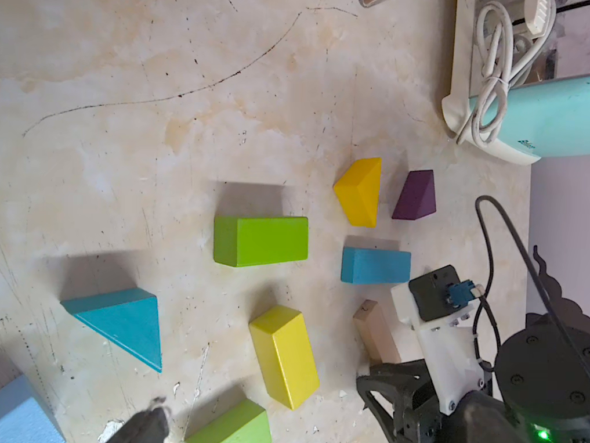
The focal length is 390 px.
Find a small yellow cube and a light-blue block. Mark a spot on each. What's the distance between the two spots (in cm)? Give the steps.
Small yellow cube: pixel (280, 337), depth ~ 26.7 cm
Light-blue block: pixel (6, 434), depth ~ 16.5 cm
Offset in the image plane ~ 11.0 cm
Depth offset = 26.7 - 16.5 = 10.2 cm
Straight-line distance = sqrt(offset in the image plane**2 + depth offset**2) = sqrt(11.0**2 + 10.2**2) = 15.0 cm
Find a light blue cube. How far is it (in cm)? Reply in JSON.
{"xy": [365, 265], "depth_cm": 35.2}
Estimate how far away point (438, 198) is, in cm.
46.8
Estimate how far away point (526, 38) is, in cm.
38.8
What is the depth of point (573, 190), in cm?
70.4
